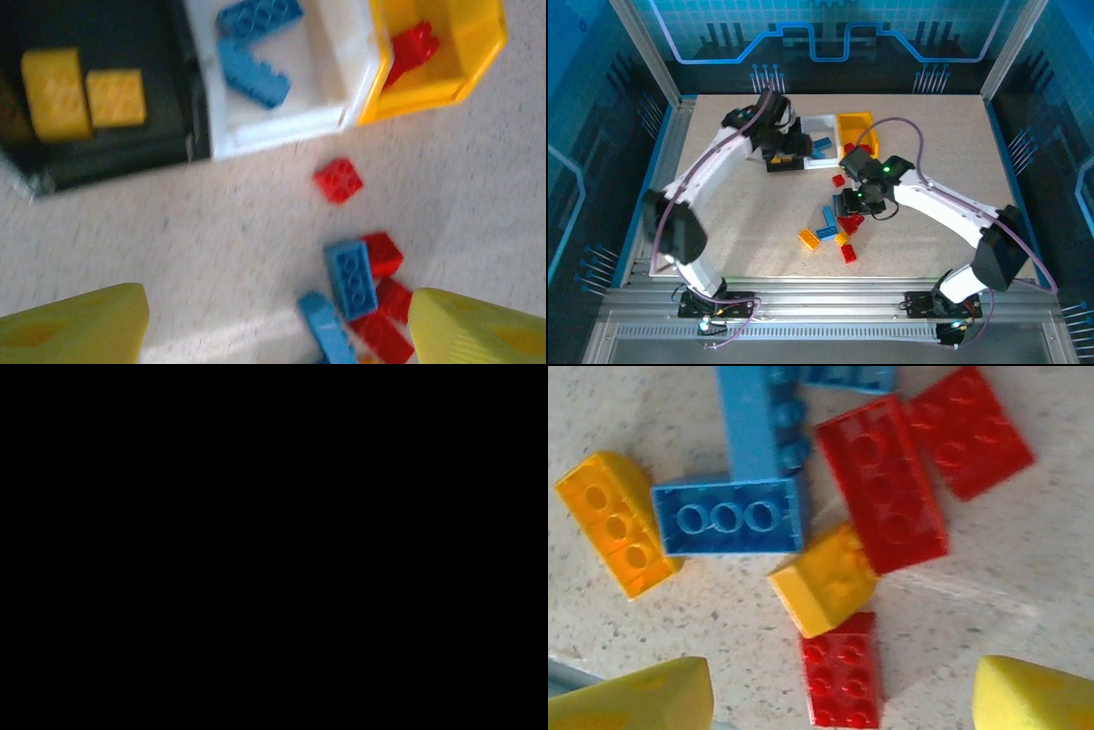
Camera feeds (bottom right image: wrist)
How far from the tips of my gripper is the small red lego at pixel (838, 669)? A rough figure will do.
Answer:
The fingertips are 0.13 m from the small red lego at pixel (838, 669).
